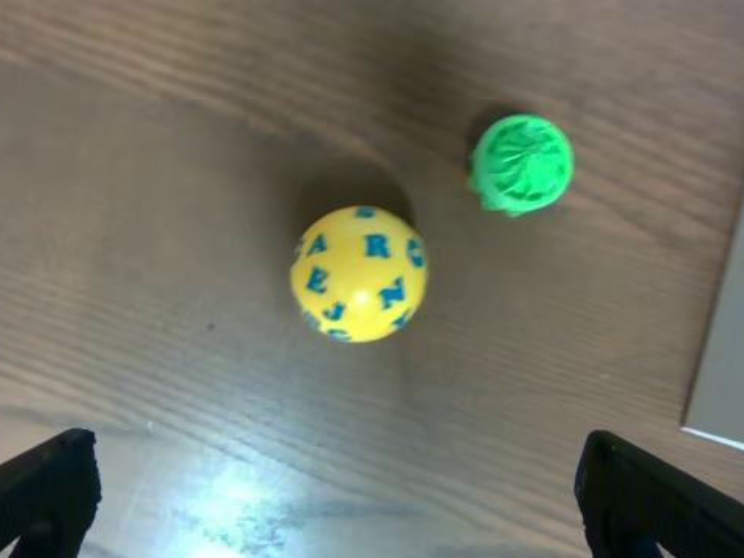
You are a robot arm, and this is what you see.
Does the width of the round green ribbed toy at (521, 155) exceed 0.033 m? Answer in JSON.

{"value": true}

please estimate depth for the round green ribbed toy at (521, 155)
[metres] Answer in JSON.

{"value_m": 0.266}

